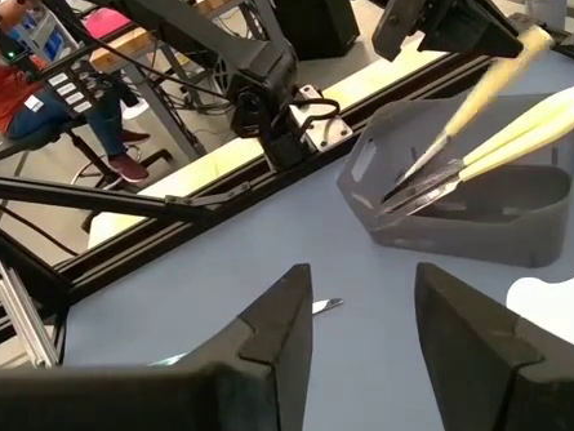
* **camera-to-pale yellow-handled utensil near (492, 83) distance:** 32.5cm
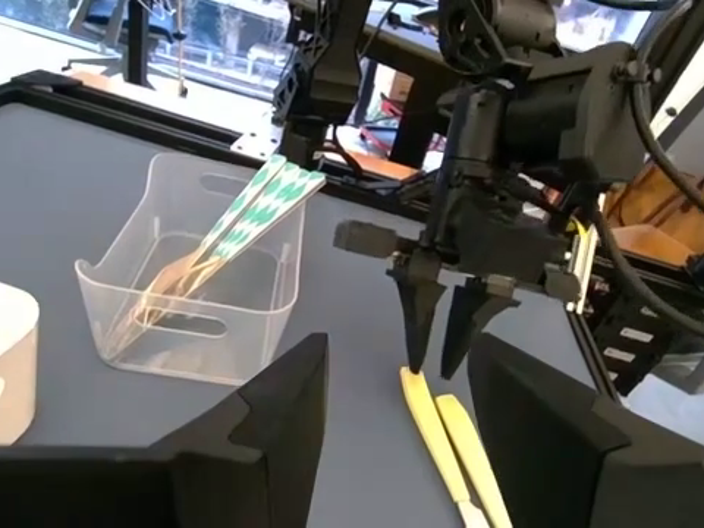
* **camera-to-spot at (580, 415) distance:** 6.7cm
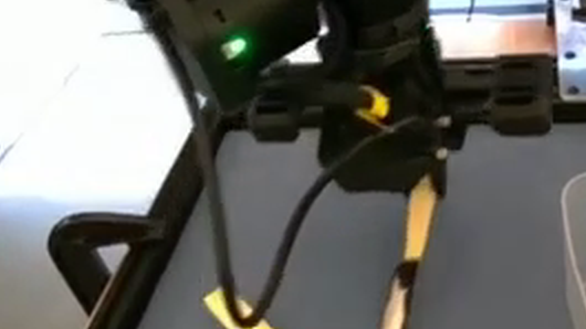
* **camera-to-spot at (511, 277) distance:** 43.5cm
